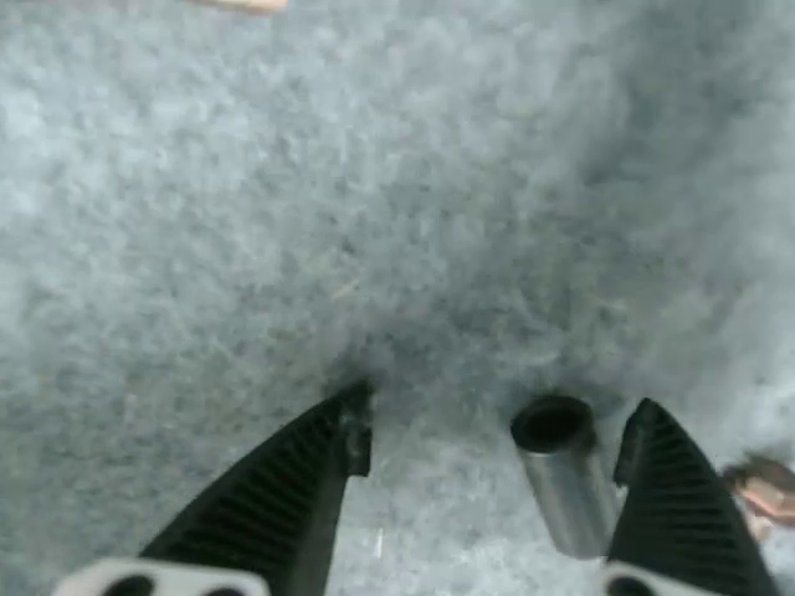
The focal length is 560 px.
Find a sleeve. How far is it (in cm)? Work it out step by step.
Location: (562, 477)
Endpoints: (533, 490), (601, 464)
Apparent size = sqrt((601 - 533)**2 + (490 - 464)**2) = 73 px
Physical size ~ 1.6 cm
Depth = focal length * physical size / apparent size = 560 * 1.6 / 73 = 12.3 cm
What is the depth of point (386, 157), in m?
0.10
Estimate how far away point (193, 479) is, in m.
0.11
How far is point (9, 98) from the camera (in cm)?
8.3
